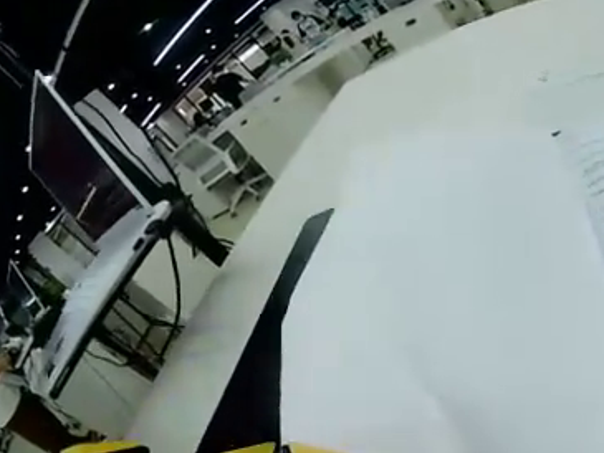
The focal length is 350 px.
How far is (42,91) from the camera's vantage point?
1.033 ft

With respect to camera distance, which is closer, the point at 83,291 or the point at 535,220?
the point at 535,220

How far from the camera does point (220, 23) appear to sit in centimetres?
504.3

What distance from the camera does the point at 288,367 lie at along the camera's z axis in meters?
0.248

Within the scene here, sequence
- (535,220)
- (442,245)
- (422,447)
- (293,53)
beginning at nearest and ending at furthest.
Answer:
1. (422,447)
2. (535,220)
3. (442,245)
4. (293,53)

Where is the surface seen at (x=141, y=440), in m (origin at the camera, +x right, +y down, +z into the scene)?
(-0.173, 0.225, 0.295)

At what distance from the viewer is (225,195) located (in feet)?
10.781

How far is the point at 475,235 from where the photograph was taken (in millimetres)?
223

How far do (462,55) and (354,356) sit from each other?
1.997 feet

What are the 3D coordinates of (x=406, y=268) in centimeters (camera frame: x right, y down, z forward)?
(7.7, 2.9, 24.9)

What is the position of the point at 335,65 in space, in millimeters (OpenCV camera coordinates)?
(330, -1547, 3071)

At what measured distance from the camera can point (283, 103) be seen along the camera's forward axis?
2419 millimetres

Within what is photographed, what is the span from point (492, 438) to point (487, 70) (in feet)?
1.660

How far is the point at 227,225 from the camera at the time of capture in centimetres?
314.0

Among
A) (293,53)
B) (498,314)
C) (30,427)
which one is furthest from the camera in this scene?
(293,53)

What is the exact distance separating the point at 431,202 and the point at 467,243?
73 millimetres

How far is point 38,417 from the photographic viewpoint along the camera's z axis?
130.8cm

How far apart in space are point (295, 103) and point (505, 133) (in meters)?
2.310

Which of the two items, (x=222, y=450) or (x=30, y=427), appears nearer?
(x=222, y=450)

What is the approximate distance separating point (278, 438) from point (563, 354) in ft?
0.589

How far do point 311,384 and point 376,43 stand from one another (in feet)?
18.846

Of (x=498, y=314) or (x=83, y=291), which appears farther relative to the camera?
(x=83, y=291)

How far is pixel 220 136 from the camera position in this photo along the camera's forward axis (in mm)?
3030
